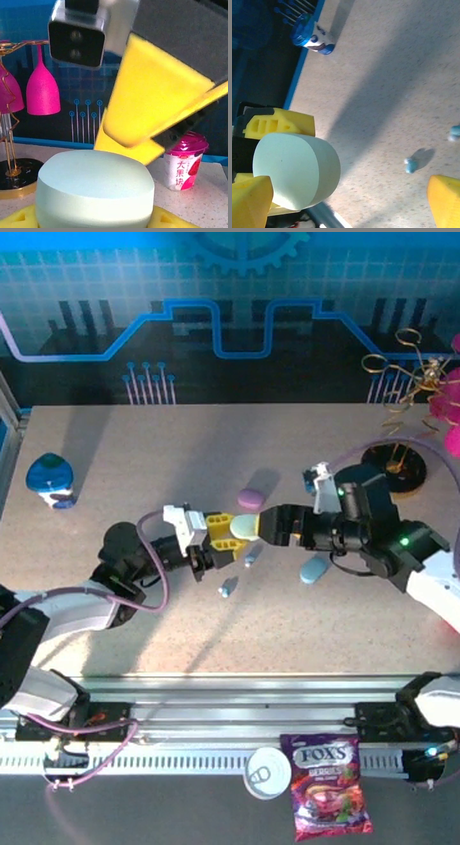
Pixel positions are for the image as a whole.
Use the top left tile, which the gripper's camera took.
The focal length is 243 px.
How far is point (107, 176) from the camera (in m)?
0.08
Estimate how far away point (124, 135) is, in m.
0.09
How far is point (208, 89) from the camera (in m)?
0.08
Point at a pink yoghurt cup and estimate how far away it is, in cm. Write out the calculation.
Position in the image: (184, 162)
Edges: (171, 189), (193, 132)
Apparent size = √((193 - 171)² + (189 - 132)²) = 61 px
Actual size ≈ 12.7 cm
Distance from the camera = focal length · actual size / apparent size = 243 · 12.7 / 61 = 50.6 cm
